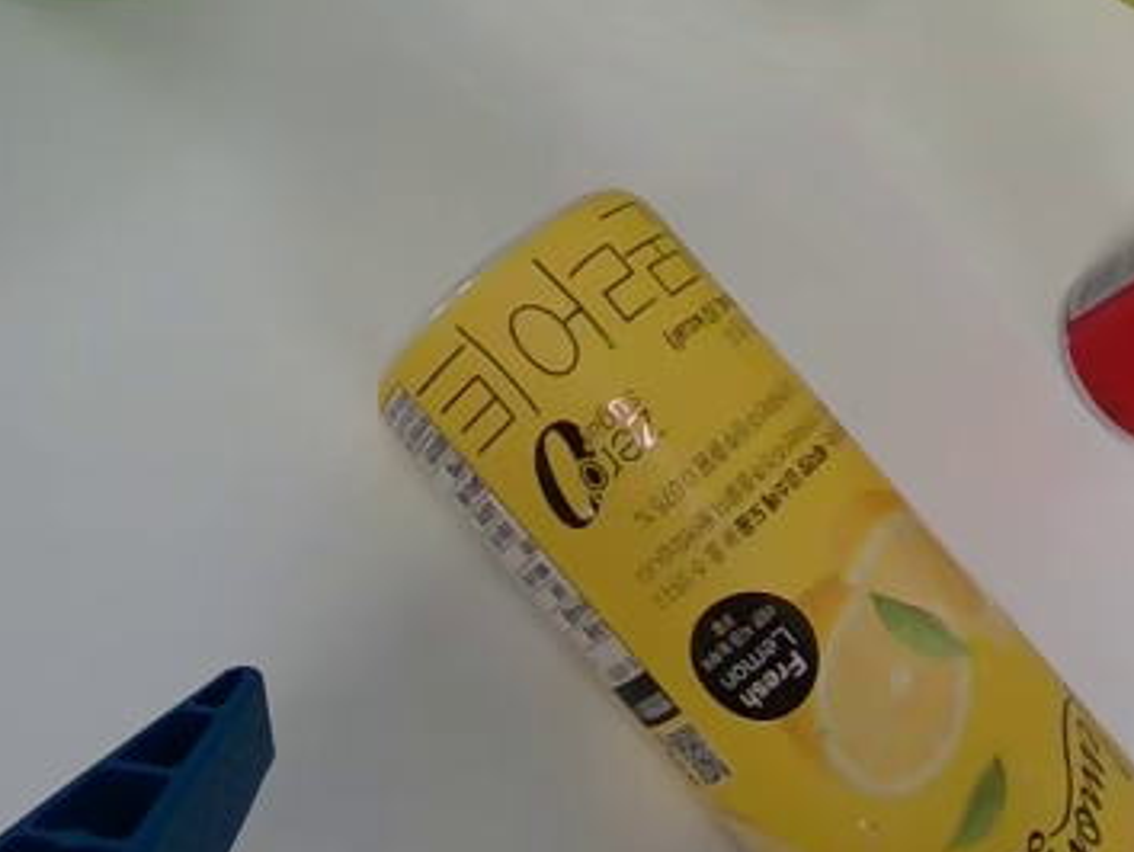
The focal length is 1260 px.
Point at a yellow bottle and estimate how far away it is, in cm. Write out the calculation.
Pixel: (936, 805)
Edges: (735, 833), (994, 609)
Size in the image = √((994 - 735)² + (833 - 609)²) = 342 px
Physical size ≈ 6.0 cm
Depth = focal length · physical size / size in the image = 1260 · 6.0 / 342 = 22.1 cm
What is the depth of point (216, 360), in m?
0.24
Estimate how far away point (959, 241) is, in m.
0.33
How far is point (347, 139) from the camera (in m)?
0.27
